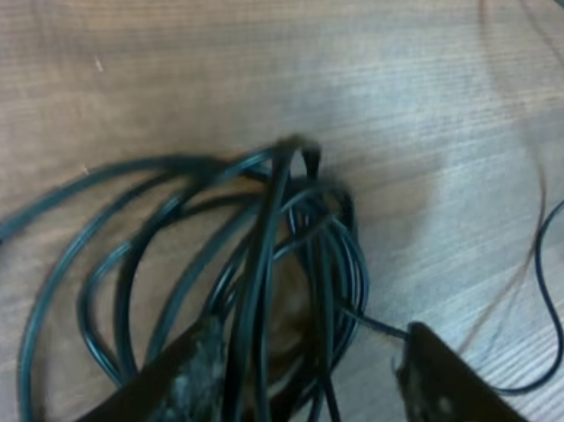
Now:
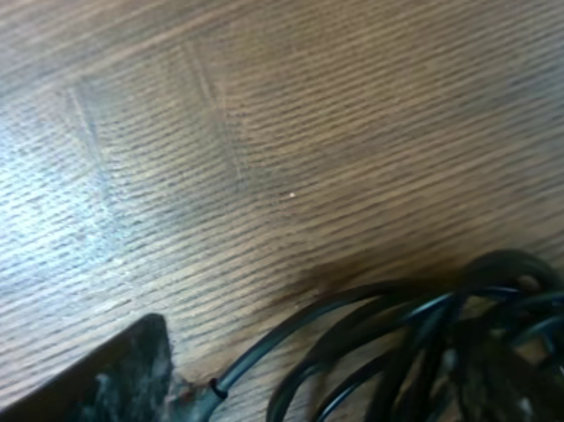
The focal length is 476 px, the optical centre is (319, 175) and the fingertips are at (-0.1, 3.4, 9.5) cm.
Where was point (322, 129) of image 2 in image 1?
[136, 13]
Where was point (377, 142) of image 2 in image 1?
[183, 39]
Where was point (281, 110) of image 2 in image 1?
out of view
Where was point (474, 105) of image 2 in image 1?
[261, 33]
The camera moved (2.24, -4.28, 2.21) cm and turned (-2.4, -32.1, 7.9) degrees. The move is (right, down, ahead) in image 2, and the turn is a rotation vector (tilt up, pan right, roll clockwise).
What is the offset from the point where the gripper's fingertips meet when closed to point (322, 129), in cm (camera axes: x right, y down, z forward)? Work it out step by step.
In image 1: (136, 13)
Lens distortion: small
Corrected for the turn = (136, 13) rotated by (2.4, 32.1, -7.9) degrees = (390, 8)
Shift in y = 8 - 129 = -121 px
Pixels from centre = 8 - 175 = -167 px
Depth = (focal length * move down - pixels from centre * move ahead) / shift = (476 * (-4.28) - (-167) * 2.21) / (-121) = (-2037.28 - (-369.07)) / (-121) = -1668.21 / (-121) = 13.8 cm
Right of the camera = (x - centre x) * depth / focal length = (322 - 319) * 13.8 / 476 = 0.1 cm
Down from the camera = (y - centre y) * depth / focal length = (129 - 175) * 13.8 / 476 = -1.3 cm
Offset = (right, down, depth) - fingertips = (0.1, -1.3, 13.8) - (-0.1, 3.4, 9.5) = (0.2, -4.7, 4.3) cm
Between the fingers? no
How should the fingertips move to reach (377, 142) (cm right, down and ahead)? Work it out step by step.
In image 1: (183, 39)
Lens distortion: small
Corrected for the turn = (183, 39) rotated by (2.4, 32.1, -7.9) degrees = (437, 20)
Shift in y = 20 - 142 = -122 px
Pixels from centre = 20 - 175 = -155 px
Depth = (focal length * move down - pixels from centre * move ahead) / shift = (476 * (-4.28) - (-155) * 2.21) / (-122) = (-2037.28 - (-342.55)) / (-122) = -1694.73 / (-122) = 13.9 cm
Right of the camera = (x - centre x) * depth / focal length = (377 - 319) * 13.9 / 476 = 1.7 cm
Down from the camera = (y - centre y) * depth / focal length = (142 - 175) * 13.9 / 476 = -1.0 cm
Offset = (right, down, depth) - fingertips = (1.7, -1.0, 13.9) - (-0.1, 3.4, 9.5) = (1.8, -4.4, 4.4) cm
Between the fingers? no
